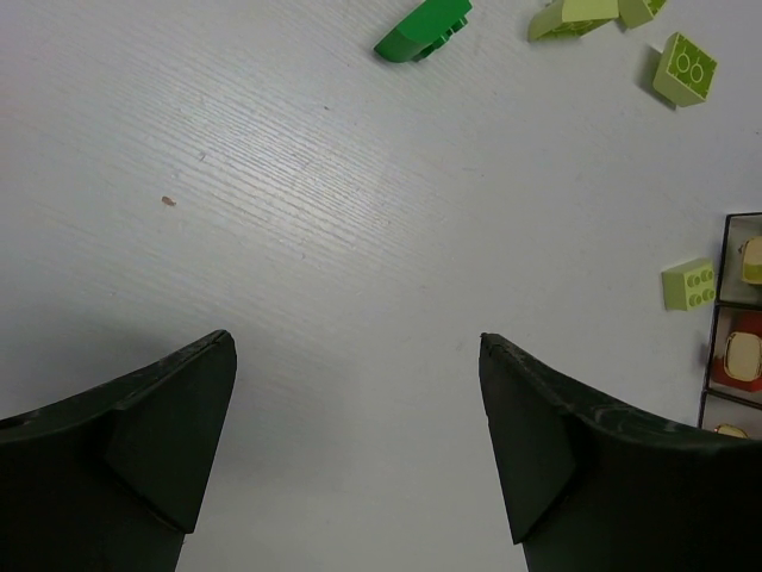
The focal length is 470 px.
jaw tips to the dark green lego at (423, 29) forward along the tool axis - 0.185 m
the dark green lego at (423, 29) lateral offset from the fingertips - right 0.031 m
